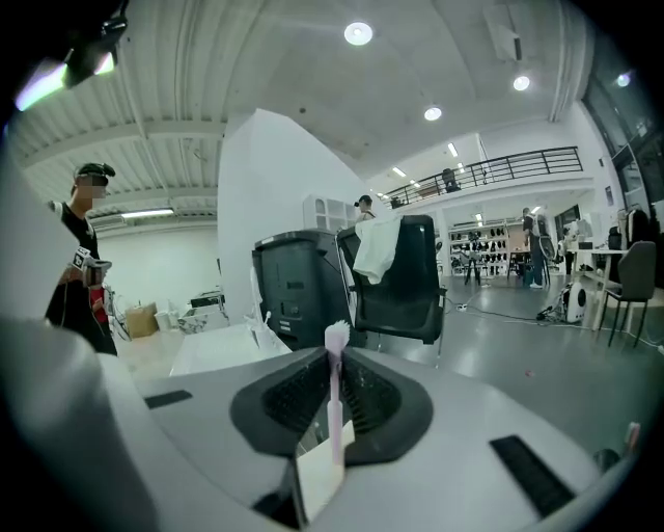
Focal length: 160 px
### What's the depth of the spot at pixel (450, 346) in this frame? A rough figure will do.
4 ft

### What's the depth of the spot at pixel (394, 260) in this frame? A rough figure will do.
2 ft

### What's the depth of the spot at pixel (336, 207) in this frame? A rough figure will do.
8 ft

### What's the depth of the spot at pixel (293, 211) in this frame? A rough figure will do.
7 ft

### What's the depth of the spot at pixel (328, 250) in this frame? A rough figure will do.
3 ft

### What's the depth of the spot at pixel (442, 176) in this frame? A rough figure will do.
14 ft

